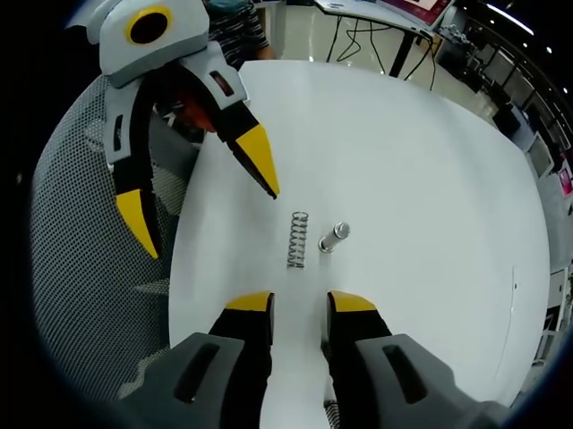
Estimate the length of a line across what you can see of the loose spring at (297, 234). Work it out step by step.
Real span ~ 5.6 cm
Endpoints: (295, 267), (299, 211)
Span in the image = sqrt((299 - 295)**2 + (267 - 211)**2) = 56 px
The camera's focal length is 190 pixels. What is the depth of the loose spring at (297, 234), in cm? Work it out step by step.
Depth = focal length * real span / span in the image = 190 * 5.6 / 56 = 19.0 cm
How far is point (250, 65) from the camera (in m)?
0.304
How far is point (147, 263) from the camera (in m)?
0.166
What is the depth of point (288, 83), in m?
0.276
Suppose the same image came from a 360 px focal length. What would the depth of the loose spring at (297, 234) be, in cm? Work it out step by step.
Depth = focal length * real span / span in the image = 360 * 5.6 / 56 = 36.0 cm
